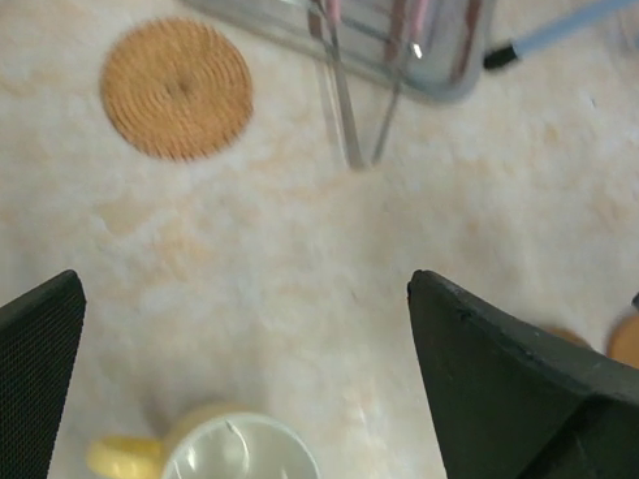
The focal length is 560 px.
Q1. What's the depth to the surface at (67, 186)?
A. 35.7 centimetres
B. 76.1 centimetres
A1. A

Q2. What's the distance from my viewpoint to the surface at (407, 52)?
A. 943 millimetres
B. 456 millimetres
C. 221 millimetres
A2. B

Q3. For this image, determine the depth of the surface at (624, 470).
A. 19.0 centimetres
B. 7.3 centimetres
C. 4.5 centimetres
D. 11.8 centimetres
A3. B

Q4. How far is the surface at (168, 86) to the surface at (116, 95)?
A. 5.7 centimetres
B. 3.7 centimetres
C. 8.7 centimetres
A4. B

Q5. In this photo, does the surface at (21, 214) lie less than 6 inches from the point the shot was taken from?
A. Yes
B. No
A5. B

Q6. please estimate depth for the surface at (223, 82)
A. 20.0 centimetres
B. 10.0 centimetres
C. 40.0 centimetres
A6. C

